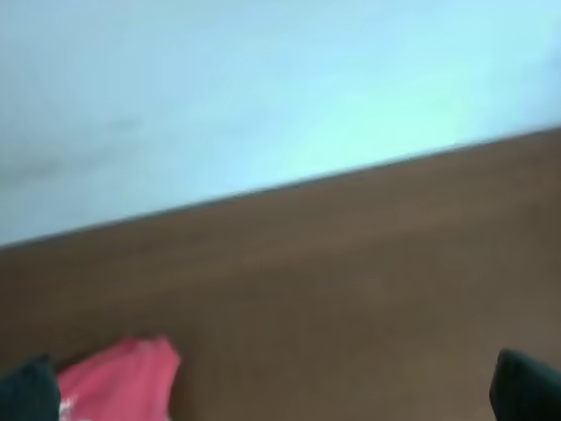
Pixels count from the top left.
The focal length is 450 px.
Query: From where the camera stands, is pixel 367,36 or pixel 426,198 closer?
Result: pixel 367,36
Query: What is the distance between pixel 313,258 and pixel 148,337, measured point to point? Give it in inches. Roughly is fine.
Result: 10
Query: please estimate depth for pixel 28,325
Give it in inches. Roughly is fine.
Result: 23
